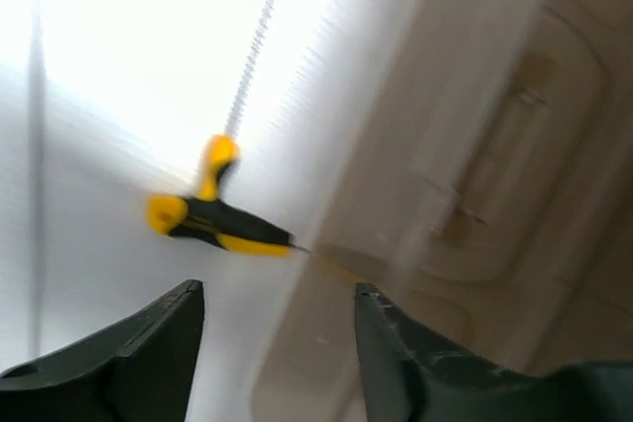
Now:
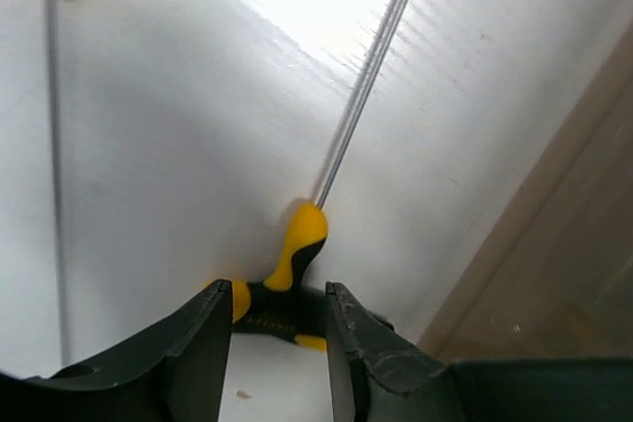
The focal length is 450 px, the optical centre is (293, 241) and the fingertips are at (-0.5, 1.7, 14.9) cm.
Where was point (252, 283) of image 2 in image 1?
[185, 197]
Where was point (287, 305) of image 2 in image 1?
[212, 212]
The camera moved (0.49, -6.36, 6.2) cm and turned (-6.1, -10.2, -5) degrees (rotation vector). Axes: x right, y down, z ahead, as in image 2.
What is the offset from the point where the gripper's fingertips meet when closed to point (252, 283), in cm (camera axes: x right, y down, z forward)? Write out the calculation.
Same point in image 1: (185, 197)
Lens distortion: small
Corrected for the turn = (185, 197) rotated by (6.1, 10.2, 5) degrees = (272, 144)
Shift in y = 144 - 283 = -139 px
Pixels from centre = 144 - 241 = -97 px
Depth = (focal length * move down - pixels from centre * move ahead) / shift = (450 * (-6.36) - (-97) * 6.2) / (-139) = (-2862 - (-601.4)) / (-139) = -2260.6 / (-139) = 16.3 cm
Right of the camera = (x - centre x) * depth / focal length = (252 - 293) * 16.3 / 450 = -1.5 cm
Down from the camera = (y - centre y) * depth / focal length = (283 - 241) * 16.3 / 450 = 1.5 cm
Offset = (right, down, depth) - fingertips = (-1.5, 1.5, 16.3) - (-0.5, 1.7, 14.9) = (-1.0, -0.2, 1.4) cm
Would the fingertips close on that exact spot? maybe
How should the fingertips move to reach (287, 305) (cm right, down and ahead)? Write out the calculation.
Same point in image 1: (212, 212)
Lens distortion: small
Corrected for the turn = (212, 212) rotated by (6.1, 10.2, 5) degrees = (297, 161)
Shift in y = 161 - 305 = -144 px
Pixels from centre = 161 - 241 = -80 px
Depth = (focal length * move down - pixels from centre * move ahead) / shift = (450 * (-6.36) - (-80) * 6.2) / (-144) = (-2862 - (-496)) / (-144) = -2366 / (-144) = 16.4 cm
Right of the camera = (x - centre x) * depth / focal length = (287 - 293) * 16.4 / 450 = -0.2 cm
Down from the camera = (y - centre y) * depth / focal length = (305 - 241) * 16.4 / 450 = 2.3 cm
Offset = (right, down, depth) - fingertips = (-0.2, 2.3, 16.4) - (-0.5, 1.7, 14.9) = (0.3, 0.6, 1.5) cm
Would the fingertips close on that exact spot? maybe
